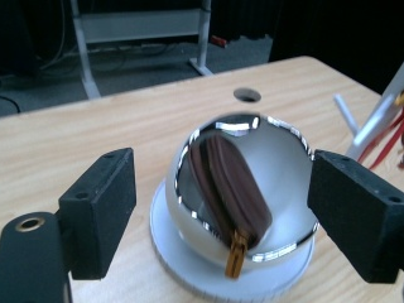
- Estimate the real-world distance between the brown zip pouch at (227, 189) and the shiny metal bowl at (282, 165). Answer in cm.
- About 10.5 centimeters
- Camera-to-shiny metal bowl at (282, 165) range, in cm?
- About 26.9 centimeters
- Out of the spot at pixel (51, 100) and the brown zip pouch at (227, 189), which one is the farther away?
- The spot at pixel (51, 100)
- Report the depth value at the spot at pixel (62, 171). Answer in cm.
- About 32.2 centimeters
